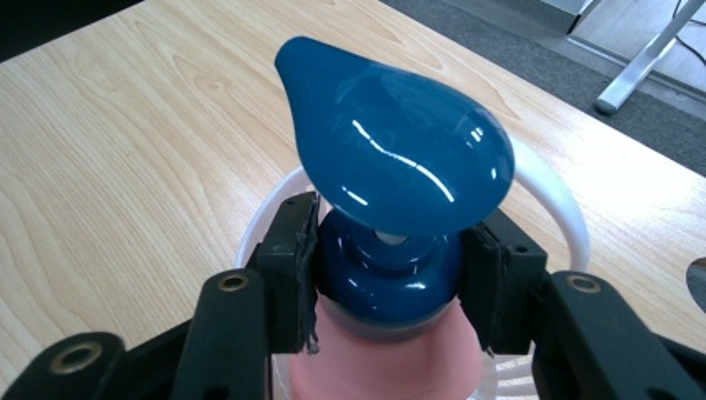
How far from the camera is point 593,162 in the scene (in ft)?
0.905

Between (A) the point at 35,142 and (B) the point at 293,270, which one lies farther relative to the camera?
(A) the point at 35,142

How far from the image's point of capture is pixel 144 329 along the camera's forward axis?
211mm

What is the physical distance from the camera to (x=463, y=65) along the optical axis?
332mm

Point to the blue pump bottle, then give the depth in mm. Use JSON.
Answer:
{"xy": [392, 167], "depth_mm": 51}

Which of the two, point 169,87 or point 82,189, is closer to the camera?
point 82,189

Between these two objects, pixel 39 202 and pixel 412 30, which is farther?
pixel 412 30

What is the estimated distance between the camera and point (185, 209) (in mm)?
253

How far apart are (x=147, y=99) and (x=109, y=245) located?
13.7cm

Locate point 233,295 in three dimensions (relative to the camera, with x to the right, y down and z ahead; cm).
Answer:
(-2.0, 1.7, 6.2)

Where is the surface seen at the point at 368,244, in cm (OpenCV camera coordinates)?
(0.3, 0.9, 7.1)

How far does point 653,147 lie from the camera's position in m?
1.055

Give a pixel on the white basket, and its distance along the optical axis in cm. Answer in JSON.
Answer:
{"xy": [556, 207], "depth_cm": 10.5}

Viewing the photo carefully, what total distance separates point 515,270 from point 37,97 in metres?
0.400

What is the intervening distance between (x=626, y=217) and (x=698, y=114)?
4.171 ft

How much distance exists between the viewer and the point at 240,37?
353 mm

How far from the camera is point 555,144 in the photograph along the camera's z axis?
285 millimetres

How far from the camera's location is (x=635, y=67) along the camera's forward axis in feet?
3.859

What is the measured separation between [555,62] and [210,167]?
134.1 centimetres
